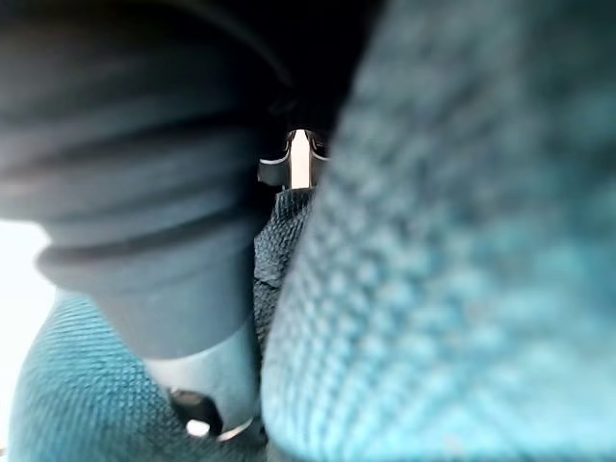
**How far does the spot at column 118, row 153 lie from the point of view of this shot (centimeters)? Leave out the unit.**
4.8

**How far does the spot at column 458, row 243 lie from the point of view of this shot (centimeters)? Leave out the unit.**
8.0

**How far does the spot at column 534, row 193 lie from the point of view of this shot (centimeters)? Leave out the unit.**
6.2

**How far does the spot at column 543, row 182 lie from the point of view of this shot (centimeters)? Leave out the unit.**
6.1

**How far does the spot at column 105, row 210 lie from the point of view of this shot (centimeters)? Leave out the unit.**
5.4

**How far does the spot at column 526, row 239 lie from the point of view of this shot (centimeters)? Leave out the unit.**
6.1

**the depth at the spot at column 427, row 423 (centimeters)? Leave out the unit.**
4.7

